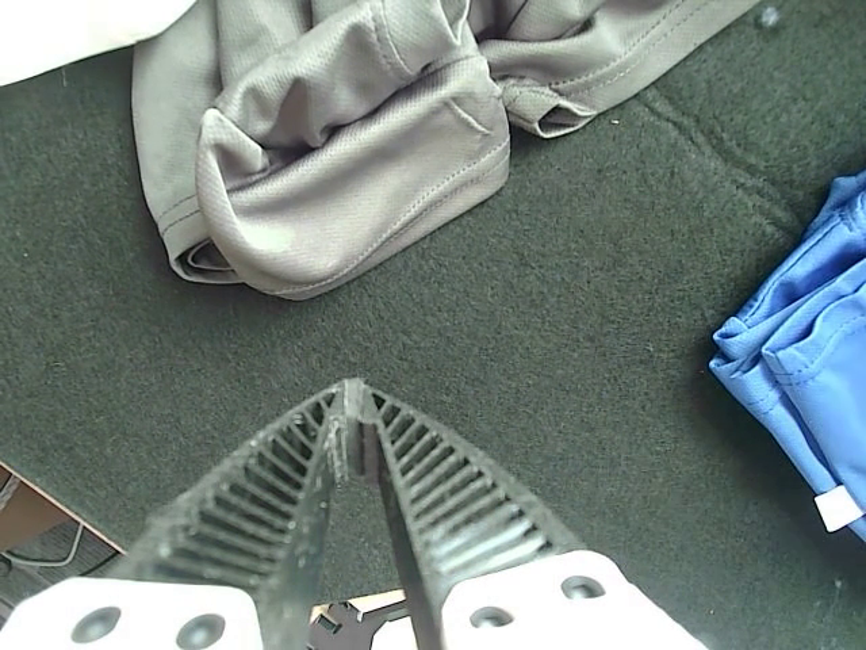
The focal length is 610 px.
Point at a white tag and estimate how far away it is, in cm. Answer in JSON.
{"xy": [836, 508], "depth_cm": 23.3}
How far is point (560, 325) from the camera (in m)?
0.250
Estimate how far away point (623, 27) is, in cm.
21.8
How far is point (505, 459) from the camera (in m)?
0.263
